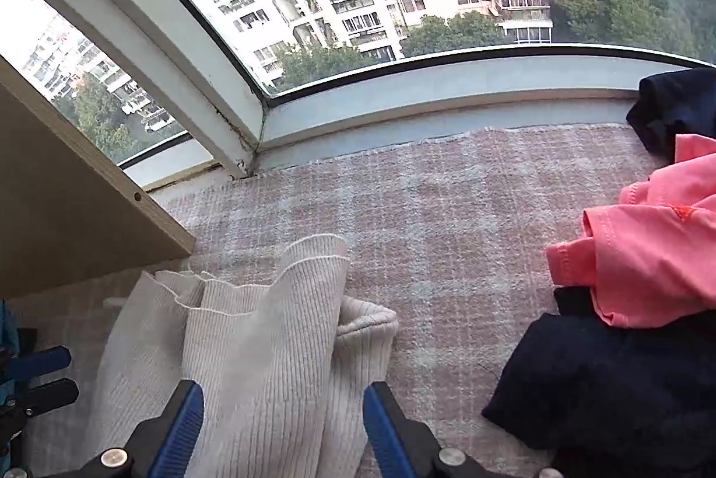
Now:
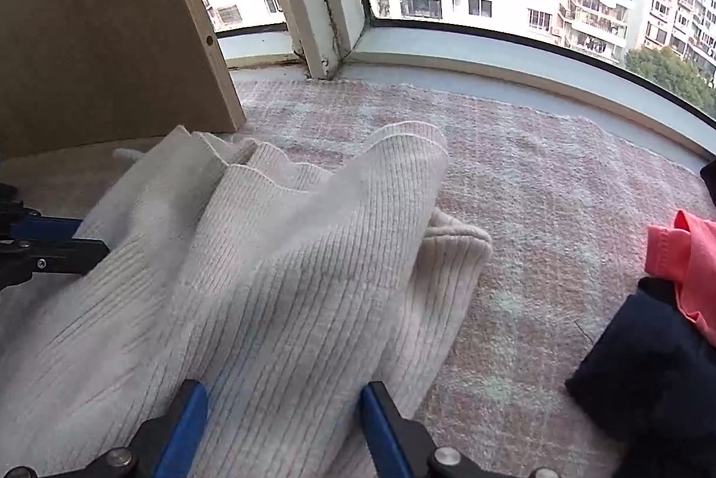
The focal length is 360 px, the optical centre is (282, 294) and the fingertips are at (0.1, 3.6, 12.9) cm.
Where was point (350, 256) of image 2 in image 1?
[282, 386]
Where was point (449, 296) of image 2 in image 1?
[365, 376]
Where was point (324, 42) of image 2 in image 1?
[232, 148]
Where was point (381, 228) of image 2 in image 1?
[299, 359]
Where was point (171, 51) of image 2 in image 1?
[112, 209]
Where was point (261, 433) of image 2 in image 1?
out of view
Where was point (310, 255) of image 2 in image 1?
[257, 389]
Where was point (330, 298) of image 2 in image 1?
[276, 417]
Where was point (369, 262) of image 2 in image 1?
[296, 386]
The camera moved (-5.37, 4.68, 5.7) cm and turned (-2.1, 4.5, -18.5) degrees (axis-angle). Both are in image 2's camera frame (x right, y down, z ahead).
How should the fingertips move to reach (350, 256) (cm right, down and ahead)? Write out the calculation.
In image 1: (282, 386)
Lens distortion: small
Corrected for the turn = (282, 386) rotated by (2.1, -4.5, 18.5) degrees = (227, 364)
Parallax in x = 227 - 350 = -123 px
Pixels from centre = 227 - 282 = -55 px
Depth = (focal length * move right - pixels from centre * move ahead) / parallax = (360 * (-5.37) - (-55) * 5.7) / (-123) = (-1933.2 - (-313.5)) / (-123) = -1619.7 / (-123) = 13.2 cm
Right of the camera = (x - centre x) * depth / focal length = (350 - 282) * 13.2 / 360 = 2.5 cm
Down from the camera = (y - centre y) * depth / focal length = (256 - 294) * 13.2 / 360 = -1.4 cm
Offset = (right, down, depth) - fingertips = (2.5, -1.4, 13.2) - (0.1, 3.6, 12.9) = (2.4, -5.0, 0.3) cm
Would closing now pinch that exact spot? no
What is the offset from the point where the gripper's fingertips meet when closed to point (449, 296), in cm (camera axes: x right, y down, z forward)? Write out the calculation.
In image 1: (365, 376)
Lens distortion: too large to triangulate
Depth by eye ≈ 14.1 cm
Right of the camera ≈ 7.1 cm
Down from the camera ≈ 0.1 cm
Offset = (right, down, depth) - fingertips = (7.1, 0.1, 14.1) - (0.1, 3.6, 12.9) = (7.0, -3.5, 1.2) cm
Would closing now pinch that exact spot? no
